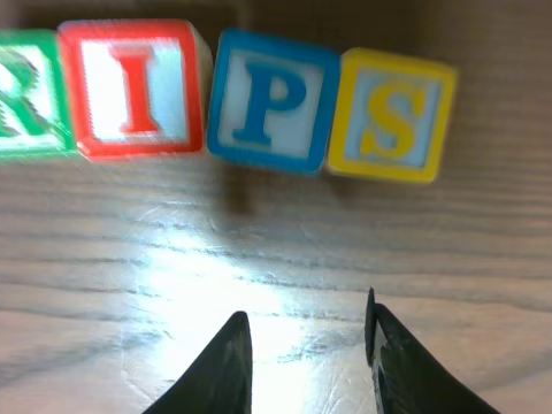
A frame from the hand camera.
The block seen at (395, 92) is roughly 1 inch across.
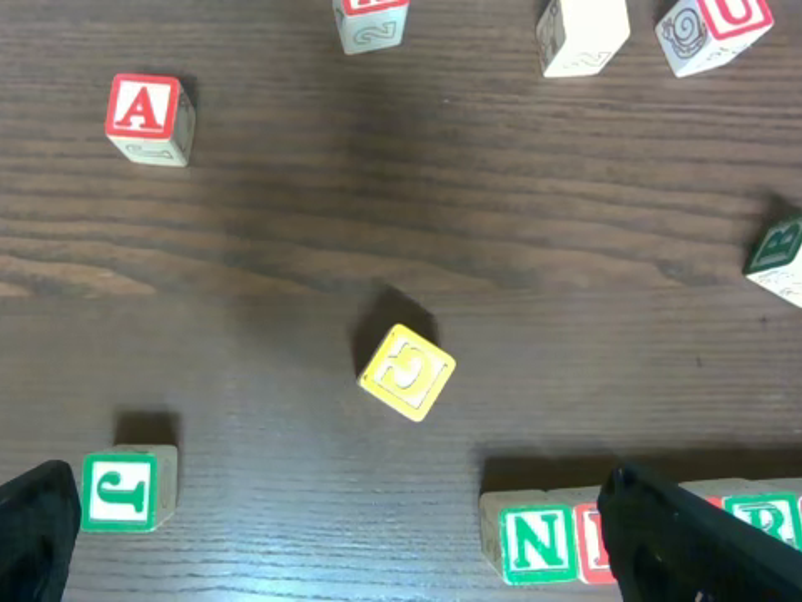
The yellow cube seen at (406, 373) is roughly 1 inch across.
